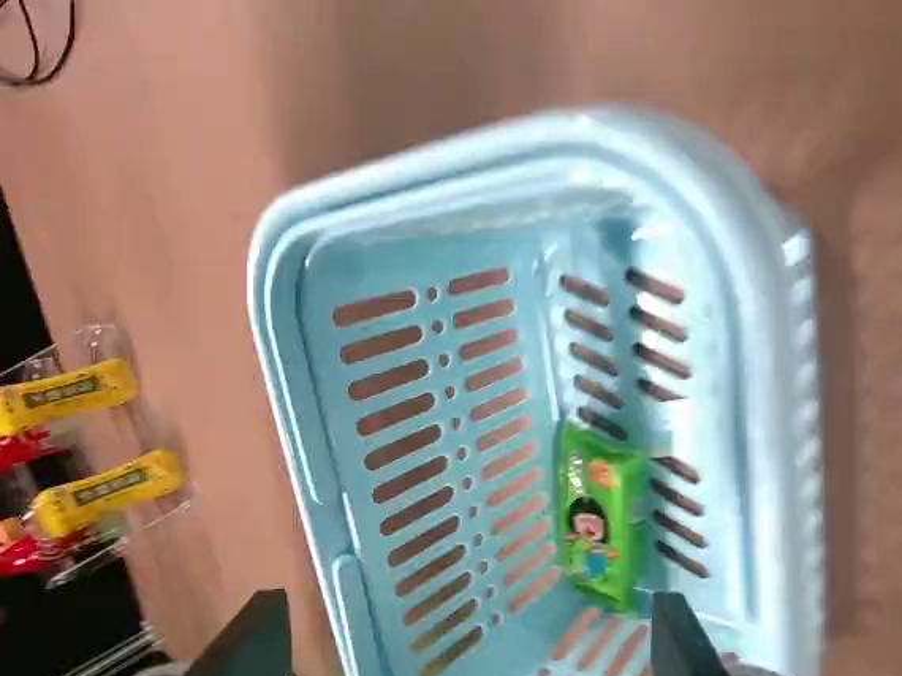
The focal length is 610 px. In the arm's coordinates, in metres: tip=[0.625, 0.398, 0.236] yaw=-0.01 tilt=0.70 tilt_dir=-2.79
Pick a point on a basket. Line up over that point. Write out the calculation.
Basket: pixel (462, 293)
Going straight down, the gripper lands at: (758, 368)
Gap right in the image ≈ -0.149 m
Gap up in the image ≈ 0.034 m
Image right, in the arm's axes = (cos(yaw), sin(yaw)) = (cos(-0.01), sin(-0.01)) = (1.000, -0.010)
Image up, in the arm's axes = (-sin(yaw), cos(yaw)) = (0.010, 1.000)
Move = gap right × image right + gap up × image up = -0.149 × (1.000, -0.010) + 0.034 × (0.010, 1.000) = (-0.149, 0.035) m
Target = tip + move = (0.625, 0.398) + (-0.149, 0.035) = (0.476, 0.433) m
Length of the move = √((-0.149)² + 0.035²) = 0.153 m
Lined up to begin with (within 0.02 m)? 0.153 ≥ 0.02, so no
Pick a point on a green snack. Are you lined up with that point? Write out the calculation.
Green snack: pixel (603, 474)
Going straight down, the gripper lands at: (758, 368)
Gap right in the image ≈ -0.073 m
Gap up in the image ≈ -0.074 m
Image right, in the arm's axes = (cos(yaw), sin(yaw)) = (cos(-0.01), sin(-0.01)) = (1.000, -0.010)
Image up, in the arm's axes = (-sin(yaw), cos(yaw)) = (0.010, 1.000)
Move = gap right × image right + gap up × image up = -0.073 × (1.000, -0.010) + (-0.074) × (0.010, 1.000) = (-0.074, -0.073) m
Target = tip + move = (0.625, 0.398) + (-0.074, -0.073) = (0.551, 0.325) m
Length of the move = √((-0.074)² + (-0.073)²) = 0.104 m
Lined up (within 0.02 m)? 0.104 ≥ 0.02, so no
